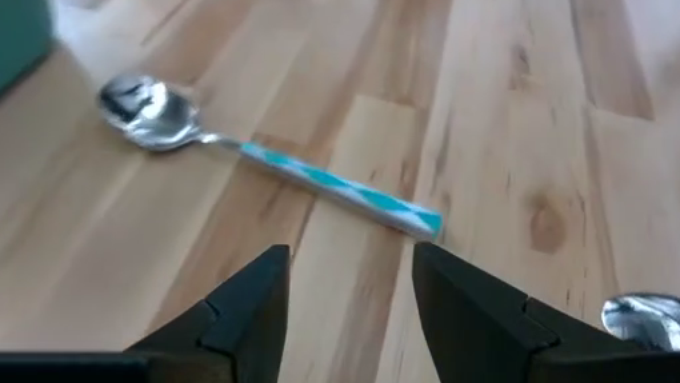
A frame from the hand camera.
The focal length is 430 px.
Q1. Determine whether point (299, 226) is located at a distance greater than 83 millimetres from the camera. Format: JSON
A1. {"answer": true}

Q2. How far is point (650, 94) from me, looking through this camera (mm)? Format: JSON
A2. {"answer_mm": 284}

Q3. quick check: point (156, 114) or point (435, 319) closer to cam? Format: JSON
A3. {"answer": "point (435, 319)"}

